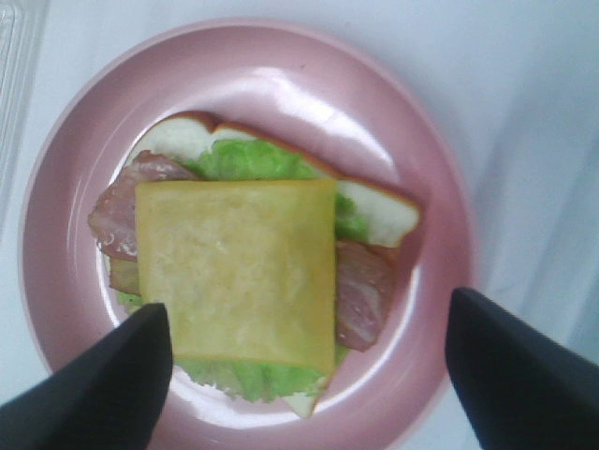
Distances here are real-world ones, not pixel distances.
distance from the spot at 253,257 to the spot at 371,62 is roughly 9.2 centimetres
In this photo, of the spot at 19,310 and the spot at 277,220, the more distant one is the spot at 19,310.
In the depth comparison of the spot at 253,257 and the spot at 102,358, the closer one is the spot at 102,358.
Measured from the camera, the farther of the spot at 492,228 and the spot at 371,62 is the spot at 492,228.
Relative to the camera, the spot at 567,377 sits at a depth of 7.8 centimetres.
